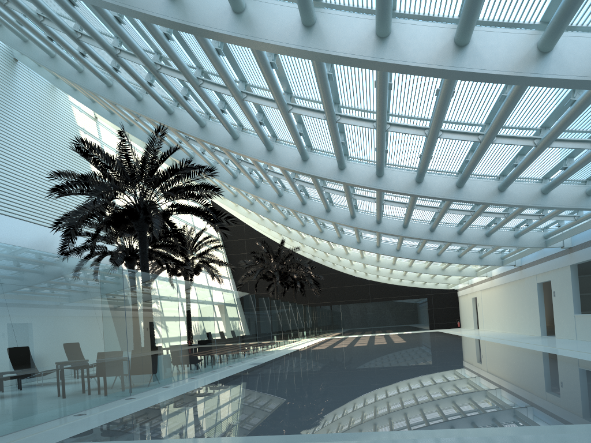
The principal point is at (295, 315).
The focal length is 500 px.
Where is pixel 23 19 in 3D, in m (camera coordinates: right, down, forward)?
(-6.11, -6.63, 11.29)

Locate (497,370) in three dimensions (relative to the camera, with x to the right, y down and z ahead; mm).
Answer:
(4294, 1167, 10680)

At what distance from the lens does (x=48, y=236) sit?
19380 millimetres

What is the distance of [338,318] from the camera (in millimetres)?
42034

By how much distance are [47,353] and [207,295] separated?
25.7ft

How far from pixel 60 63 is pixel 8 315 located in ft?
32.3

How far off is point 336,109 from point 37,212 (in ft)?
46.9

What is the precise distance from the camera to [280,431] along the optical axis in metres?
6.03

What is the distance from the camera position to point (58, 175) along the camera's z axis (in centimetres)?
1338

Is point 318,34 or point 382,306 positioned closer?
point 318,34

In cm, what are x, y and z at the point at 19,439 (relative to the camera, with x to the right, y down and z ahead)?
(-358, 162, 651)

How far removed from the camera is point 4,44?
20.4m

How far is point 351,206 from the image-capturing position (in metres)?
16.6

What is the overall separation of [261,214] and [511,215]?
13601 mm

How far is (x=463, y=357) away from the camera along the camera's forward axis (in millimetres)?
14356

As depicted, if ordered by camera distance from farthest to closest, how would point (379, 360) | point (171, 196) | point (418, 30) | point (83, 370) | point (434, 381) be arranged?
point (379, 360), point (171, 196), point (434, 381), point (83, 370), point (418, 30)

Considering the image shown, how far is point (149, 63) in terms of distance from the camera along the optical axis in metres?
9.86

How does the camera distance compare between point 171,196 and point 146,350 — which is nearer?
point 146,350

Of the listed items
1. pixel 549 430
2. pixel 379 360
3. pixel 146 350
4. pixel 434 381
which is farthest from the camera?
pixel 379 360

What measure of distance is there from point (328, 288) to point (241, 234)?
30.1ft

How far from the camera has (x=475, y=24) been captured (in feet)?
20.4

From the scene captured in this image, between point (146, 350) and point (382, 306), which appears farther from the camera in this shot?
point (382, 306)

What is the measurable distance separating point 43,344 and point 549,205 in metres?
11.0
